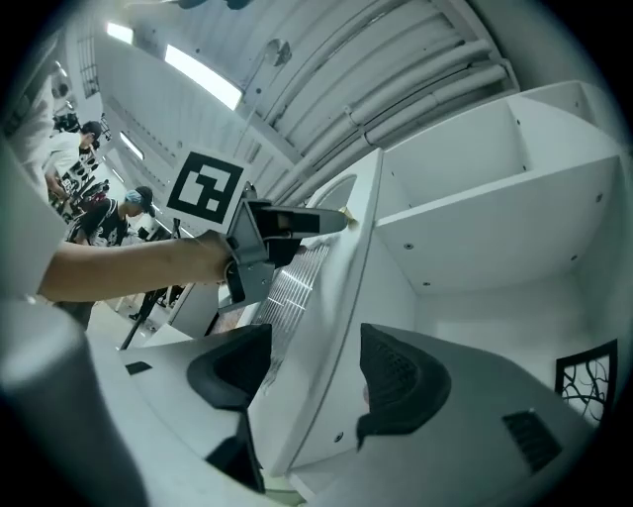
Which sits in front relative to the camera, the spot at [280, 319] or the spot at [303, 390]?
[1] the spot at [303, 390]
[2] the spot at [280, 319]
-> 1
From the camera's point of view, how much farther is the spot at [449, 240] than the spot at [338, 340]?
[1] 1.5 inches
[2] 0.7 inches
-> 1
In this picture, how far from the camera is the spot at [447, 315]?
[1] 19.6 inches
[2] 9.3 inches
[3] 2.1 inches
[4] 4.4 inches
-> 2
